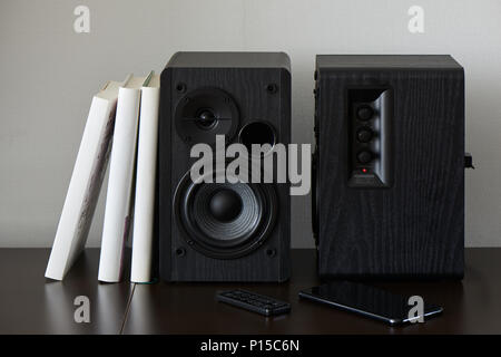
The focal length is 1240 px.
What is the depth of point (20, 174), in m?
1.63
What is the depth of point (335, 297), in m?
1.32
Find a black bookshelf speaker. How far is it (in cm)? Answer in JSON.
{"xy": [225, 206], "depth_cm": 138.9}
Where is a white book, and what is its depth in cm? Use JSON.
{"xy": [146, 183], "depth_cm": 140.1}
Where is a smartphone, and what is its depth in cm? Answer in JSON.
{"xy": [367, 301], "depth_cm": 130.4}
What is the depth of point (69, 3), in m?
1.60
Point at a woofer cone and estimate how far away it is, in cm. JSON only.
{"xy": [223, 227], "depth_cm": 140.2}
